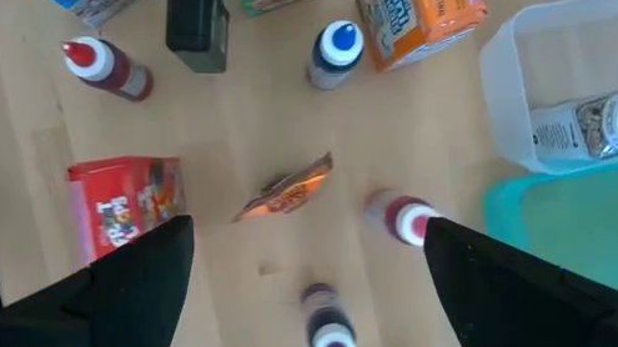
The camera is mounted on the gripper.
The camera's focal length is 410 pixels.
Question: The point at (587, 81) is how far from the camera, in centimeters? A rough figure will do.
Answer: 38 centimeters

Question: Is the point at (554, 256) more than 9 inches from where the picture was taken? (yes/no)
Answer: Yes

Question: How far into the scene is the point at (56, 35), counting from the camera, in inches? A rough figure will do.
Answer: 14 inches

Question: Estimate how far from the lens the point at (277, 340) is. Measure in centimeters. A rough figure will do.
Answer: 37 centimeters

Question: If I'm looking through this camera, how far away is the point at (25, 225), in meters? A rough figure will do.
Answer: 0.35 meters

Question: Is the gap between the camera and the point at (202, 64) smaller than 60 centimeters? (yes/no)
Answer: Yes

